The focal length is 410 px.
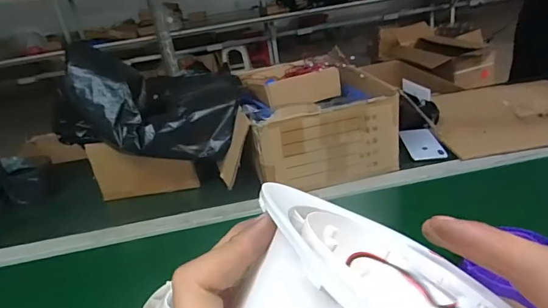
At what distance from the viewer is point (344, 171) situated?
2.700ft

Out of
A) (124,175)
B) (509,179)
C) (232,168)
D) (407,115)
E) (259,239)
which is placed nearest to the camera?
(259,239)

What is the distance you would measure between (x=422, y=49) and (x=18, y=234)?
8.356 feet

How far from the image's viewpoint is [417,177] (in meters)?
0.840

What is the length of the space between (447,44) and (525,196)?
5.068 feet

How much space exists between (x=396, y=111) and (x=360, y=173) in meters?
0.143

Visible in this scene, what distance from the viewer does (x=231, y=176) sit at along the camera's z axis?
79.7 centimetres

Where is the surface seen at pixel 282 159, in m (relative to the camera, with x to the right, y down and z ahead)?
(0.016, 0.011, 0.782)

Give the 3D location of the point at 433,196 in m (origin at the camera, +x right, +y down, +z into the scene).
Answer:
(0.426, 0.115, 1.084)

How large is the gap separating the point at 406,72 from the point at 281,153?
1.184 metres

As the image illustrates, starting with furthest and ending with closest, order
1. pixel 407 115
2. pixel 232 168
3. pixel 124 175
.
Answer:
pixel 407 115 → pixel 124 175 → pixel 232 168

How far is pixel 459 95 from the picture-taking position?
1047mm

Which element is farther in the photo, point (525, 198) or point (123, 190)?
point (525, 198)

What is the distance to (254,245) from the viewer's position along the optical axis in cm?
16.2

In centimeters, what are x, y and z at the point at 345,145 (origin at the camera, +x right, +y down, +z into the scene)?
(14.2, -1.7, 80.4)

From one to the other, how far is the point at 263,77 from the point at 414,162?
442mm

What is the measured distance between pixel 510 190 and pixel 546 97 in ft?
1.563

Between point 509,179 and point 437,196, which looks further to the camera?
point 509,179

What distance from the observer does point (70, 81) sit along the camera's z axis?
0.750 meters

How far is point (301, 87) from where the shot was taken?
91.2cm

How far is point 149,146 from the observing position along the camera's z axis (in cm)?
74.1

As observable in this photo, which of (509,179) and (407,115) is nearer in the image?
(407,115)

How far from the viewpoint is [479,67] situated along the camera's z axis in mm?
2235
